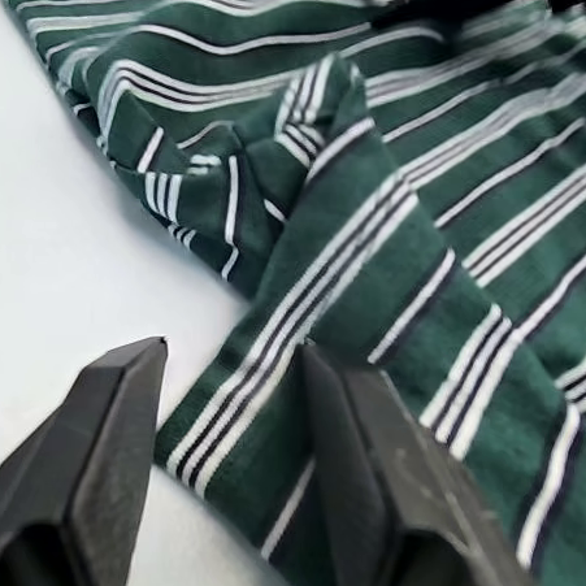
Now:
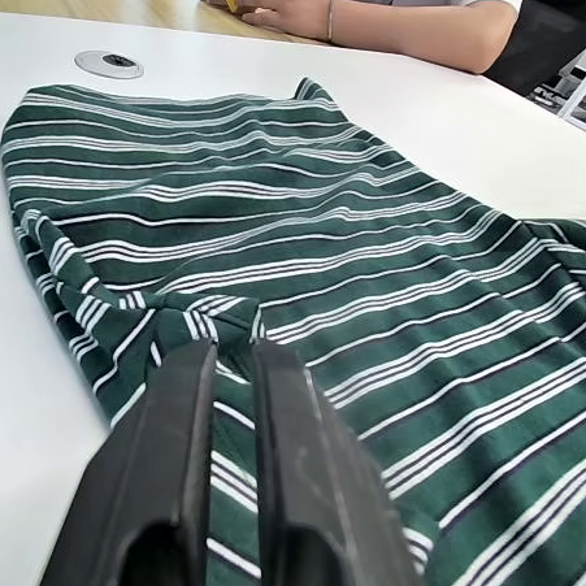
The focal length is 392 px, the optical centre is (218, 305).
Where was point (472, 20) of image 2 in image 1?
out of view
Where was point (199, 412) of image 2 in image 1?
on the gripper
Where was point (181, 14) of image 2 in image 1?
out of view
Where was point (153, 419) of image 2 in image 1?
on the gripper
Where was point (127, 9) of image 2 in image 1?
out of view
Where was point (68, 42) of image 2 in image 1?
out of view
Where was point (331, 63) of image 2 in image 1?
out of view
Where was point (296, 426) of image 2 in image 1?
on the gripper
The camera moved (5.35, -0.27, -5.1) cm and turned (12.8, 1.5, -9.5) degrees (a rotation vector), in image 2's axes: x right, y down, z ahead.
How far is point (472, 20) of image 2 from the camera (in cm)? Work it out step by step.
Match in image 1: out of view, so can't triangulate
Depth ≈ 59.2 cm
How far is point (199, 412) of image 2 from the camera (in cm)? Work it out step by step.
Match in image 1: it moves with the camera, so can't triangulate
Depth ≈ 6.9 cm
